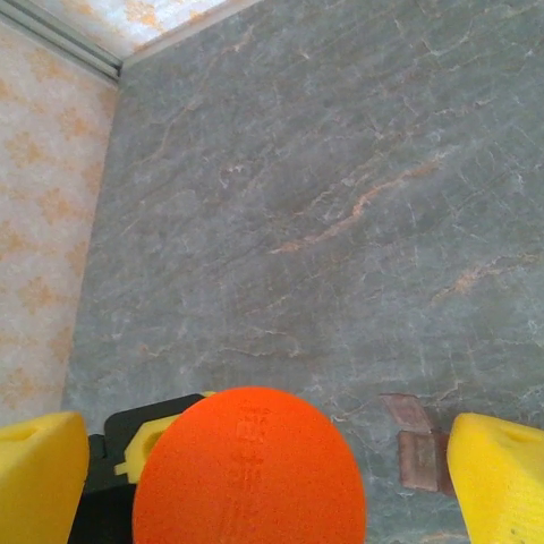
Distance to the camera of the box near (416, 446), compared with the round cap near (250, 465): farther.
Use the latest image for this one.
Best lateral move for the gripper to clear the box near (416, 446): left.
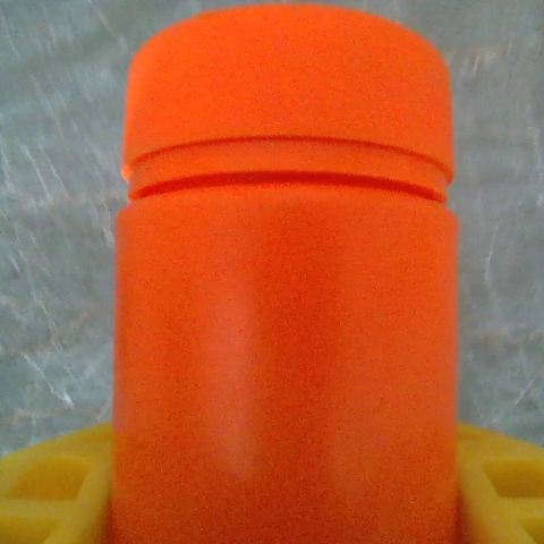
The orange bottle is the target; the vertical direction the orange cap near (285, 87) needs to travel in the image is down.
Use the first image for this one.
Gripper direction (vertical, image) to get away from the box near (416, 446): up.
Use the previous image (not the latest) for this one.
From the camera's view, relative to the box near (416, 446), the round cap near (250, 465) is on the left.
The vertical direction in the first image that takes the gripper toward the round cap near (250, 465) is down.
